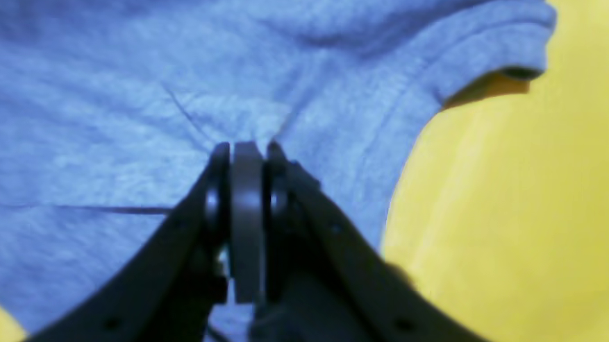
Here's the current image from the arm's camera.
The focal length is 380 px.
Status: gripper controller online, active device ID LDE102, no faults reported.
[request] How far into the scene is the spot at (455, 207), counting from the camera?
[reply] 7.4 in
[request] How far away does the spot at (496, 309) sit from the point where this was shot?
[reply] 7.2 in
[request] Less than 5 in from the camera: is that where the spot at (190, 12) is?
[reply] No
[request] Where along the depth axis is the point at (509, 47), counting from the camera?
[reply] 6.6 in
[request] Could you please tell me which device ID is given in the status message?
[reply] The active device ID is LDE102.
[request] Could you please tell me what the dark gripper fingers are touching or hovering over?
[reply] The blue fabric
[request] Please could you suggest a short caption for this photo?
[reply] Gripper over crumpled blue cloth
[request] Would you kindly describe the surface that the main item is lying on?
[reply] It is lying on a plain, bright yellow surface.
